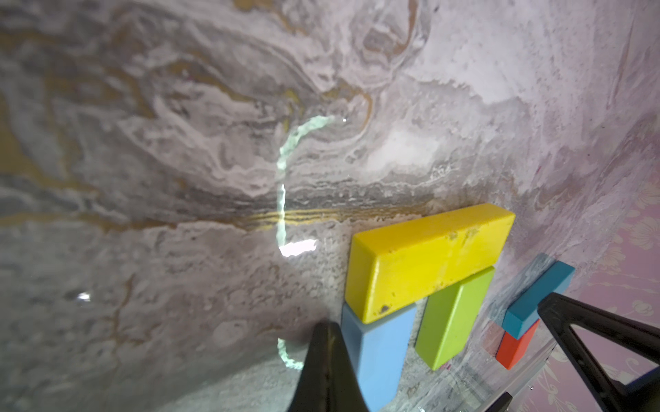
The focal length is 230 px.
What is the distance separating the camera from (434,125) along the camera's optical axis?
85 millimetres

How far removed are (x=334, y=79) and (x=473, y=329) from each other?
8.63 inches

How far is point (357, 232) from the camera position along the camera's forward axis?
8.6 centimetres

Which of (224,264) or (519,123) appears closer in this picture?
(224,264)

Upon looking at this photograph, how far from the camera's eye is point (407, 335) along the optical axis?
0.102m

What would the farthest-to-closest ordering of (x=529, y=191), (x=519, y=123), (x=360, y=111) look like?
(x=529, y=191)
(x=519, y=123)
(x=360, y=111)

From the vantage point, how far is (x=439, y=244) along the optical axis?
3.50 inches

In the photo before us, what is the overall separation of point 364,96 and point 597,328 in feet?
0.646

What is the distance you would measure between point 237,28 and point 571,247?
1.207ft

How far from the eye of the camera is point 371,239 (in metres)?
0.081

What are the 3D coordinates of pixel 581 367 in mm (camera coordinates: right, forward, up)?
(159, 144, -97)

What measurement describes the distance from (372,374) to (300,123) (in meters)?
0.100

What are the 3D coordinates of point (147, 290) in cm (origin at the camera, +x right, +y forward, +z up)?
(-4.4, 5.7, -2.0)

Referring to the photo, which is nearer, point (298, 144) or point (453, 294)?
point (298, 144)

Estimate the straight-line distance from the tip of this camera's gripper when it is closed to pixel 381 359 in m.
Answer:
0.026

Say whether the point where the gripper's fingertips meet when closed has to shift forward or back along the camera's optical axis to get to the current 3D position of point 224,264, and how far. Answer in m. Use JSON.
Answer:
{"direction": "back", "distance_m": 0.031}

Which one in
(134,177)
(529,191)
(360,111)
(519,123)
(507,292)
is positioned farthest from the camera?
(507,292)

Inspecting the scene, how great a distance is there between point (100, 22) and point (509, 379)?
0.549 metres

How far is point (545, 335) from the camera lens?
0.394m

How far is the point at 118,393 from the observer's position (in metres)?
0.063

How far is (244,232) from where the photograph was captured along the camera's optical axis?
64 mm

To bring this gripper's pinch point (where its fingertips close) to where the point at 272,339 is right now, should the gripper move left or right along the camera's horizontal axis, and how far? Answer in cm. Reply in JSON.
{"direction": "left", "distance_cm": 2.0}

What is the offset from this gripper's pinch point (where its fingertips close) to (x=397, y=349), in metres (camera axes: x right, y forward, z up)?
(0.031, 0.006, -0.010)

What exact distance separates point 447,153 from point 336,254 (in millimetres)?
59

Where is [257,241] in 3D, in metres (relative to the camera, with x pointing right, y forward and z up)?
(-0.020, 0.067, -0.010)

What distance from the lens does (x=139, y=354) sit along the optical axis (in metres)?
0.062
